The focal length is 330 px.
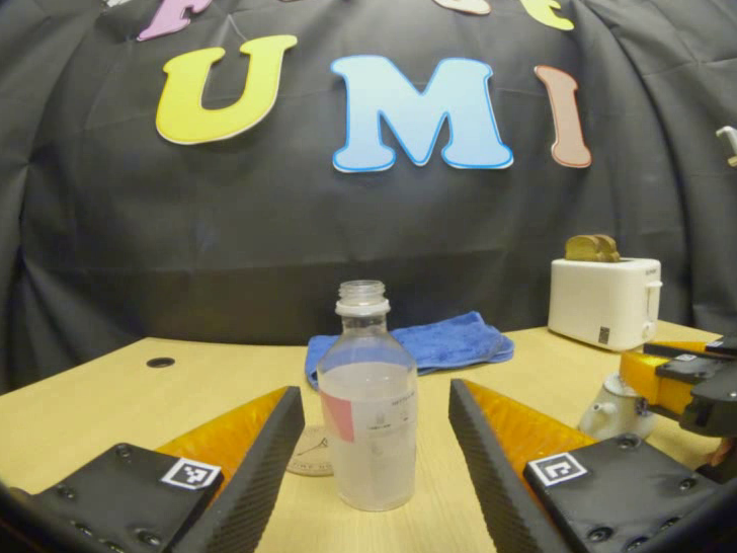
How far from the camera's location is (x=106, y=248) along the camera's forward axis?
0.58 m

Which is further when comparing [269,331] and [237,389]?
[269,331]

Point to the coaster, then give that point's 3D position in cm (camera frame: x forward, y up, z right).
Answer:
(311,456), at (27.7, -20.7, -5.6)

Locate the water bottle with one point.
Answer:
(367,397)

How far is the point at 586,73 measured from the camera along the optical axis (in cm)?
57.6

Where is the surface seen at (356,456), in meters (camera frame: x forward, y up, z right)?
(0.178, -0.131, -0.007)

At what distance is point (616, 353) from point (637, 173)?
23.32 inches

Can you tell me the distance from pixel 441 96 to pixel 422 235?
340mm

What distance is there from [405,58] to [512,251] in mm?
536

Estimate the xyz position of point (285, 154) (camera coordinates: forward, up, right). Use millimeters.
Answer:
(577, 269, -163)

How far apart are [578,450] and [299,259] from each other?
0.58 m

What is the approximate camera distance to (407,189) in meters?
0.59

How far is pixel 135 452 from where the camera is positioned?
0.06 meters

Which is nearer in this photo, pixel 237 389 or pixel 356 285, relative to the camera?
pixel 356 285

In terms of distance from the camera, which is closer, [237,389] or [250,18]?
[237,389]

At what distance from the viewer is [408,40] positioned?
1.816 ft

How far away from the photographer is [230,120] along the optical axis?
563mm

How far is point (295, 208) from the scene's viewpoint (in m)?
0.59

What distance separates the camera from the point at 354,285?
0.620 feet
